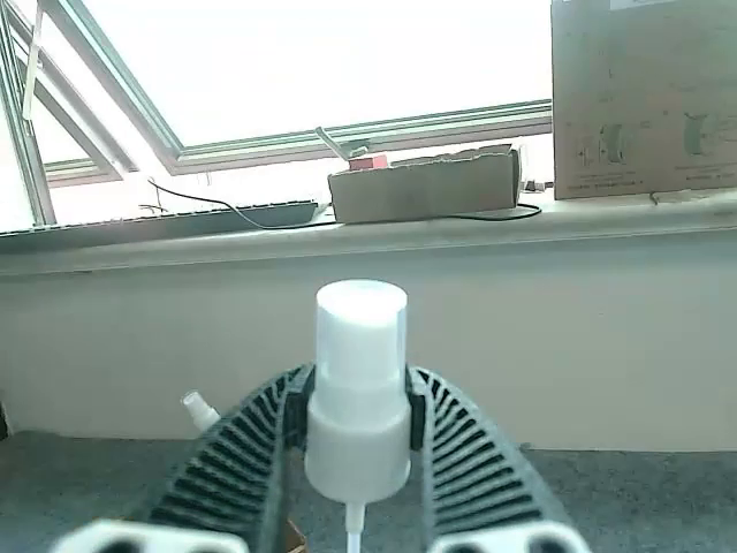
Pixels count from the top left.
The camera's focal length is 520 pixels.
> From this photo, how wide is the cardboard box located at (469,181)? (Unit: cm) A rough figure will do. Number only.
5
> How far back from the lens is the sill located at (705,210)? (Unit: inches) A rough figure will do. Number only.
17
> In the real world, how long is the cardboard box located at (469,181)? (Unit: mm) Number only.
176
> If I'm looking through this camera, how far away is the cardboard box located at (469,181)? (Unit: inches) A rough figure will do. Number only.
18
